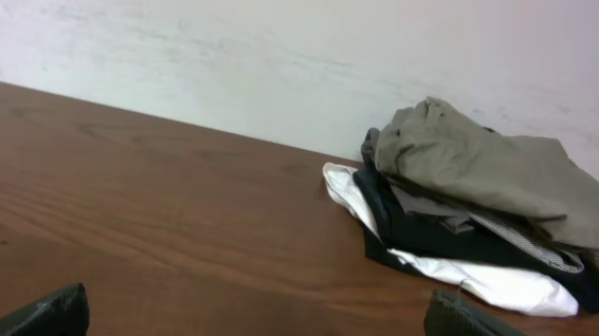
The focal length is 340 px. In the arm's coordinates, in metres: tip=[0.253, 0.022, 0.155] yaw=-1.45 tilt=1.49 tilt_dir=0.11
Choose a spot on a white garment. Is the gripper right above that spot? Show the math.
White garment: at (482, 280)
Spot straight below the gripper: below the image
Gap right in the image ≈ 0.256 m
Gap up in the image ≈ 0.200 m
Image right, in the arm's axes = (cos(yaw), sin(yaw)) = (cos(-1.45), sin(-1.45)) = (0.121, -0.993)
Image up, in the arm's axes = (-sin(yaw), cos(yaw)) = (0.993, 0.121)
Move = gap right × image right + gap up × image up = 0.256 × (0.121, -0.993) + 0.200 × (0.993, 0.121) = (0.230, -0.230) m
New position = tip + move = (0.253, 0.022) + (0.230, -0.230) = (0.483, -0.208) m
Length of the move = √(0.230² + (-0.230)²) = 0.325 m
Lined up (within 0.02 m)? 0.325 ≥ 0.02, so no
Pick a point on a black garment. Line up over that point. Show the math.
Black garment: at (419, 228)
Spot straight below the gripper: below the image
Gap right in the image ≈ 0.184 m
Gap up in the image ≈ 0.226 m
Image right, in the arm's axes = (cos(yaw), sin(yaw)) = (cos(-1.45), sin(-1.45)) = (0.121, -0.993)
Image up, in the arm's axes = (-sin(yaw), cos(yaw)) = (0.993, 0.121)
Move = gap right × image right + gap up × image up = 0.184 × (0.121, -0.993) + 0.226 × (0.993, 0.121) = (0.247, -0.155) m
New position = tip + move = (0.253, 0.022) + (0.247, -0.155) = (0.500, -0.133) m
Length of the move = √(0.247² + (-0.155)²) = 0.292 m
Already lined up (within 0.02 m)? 0.292 ≥ 0.02, so no
